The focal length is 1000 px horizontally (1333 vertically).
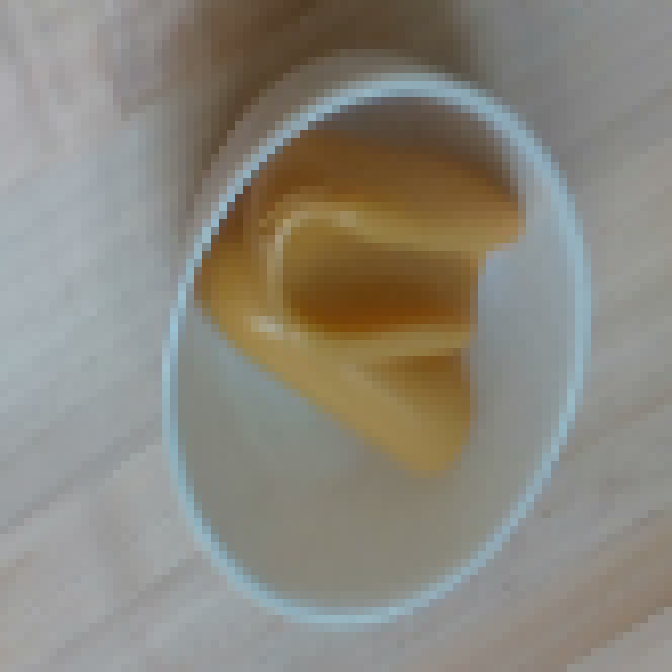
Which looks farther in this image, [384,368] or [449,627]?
[449,627]

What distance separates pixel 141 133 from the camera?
0.264 m

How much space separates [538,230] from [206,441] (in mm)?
98

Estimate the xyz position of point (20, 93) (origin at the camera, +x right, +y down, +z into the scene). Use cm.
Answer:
(-8.0, -4.6, 25.3)

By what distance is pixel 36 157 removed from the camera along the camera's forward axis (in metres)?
0.260

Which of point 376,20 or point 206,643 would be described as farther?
point 206,643

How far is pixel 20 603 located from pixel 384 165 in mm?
159

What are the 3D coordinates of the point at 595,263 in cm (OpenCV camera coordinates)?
(7.8, -1.6, 30.9)

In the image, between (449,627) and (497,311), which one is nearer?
(497,311)

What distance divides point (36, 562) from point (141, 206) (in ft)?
0.319

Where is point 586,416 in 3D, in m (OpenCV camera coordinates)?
(0.082, 0.020, 0.333)

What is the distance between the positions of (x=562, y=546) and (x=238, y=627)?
0.115 meters

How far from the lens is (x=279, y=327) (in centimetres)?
25.4

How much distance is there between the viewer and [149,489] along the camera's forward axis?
0.308m

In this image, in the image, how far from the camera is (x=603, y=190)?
0.300m

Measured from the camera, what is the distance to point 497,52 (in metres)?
0.275

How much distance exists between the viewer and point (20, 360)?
0.281m

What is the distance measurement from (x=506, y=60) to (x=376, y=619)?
120mm

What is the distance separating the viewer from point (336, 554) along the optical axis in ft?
0.926

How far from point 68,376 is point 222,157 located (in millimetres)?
77

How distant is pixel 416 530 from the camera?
286mm
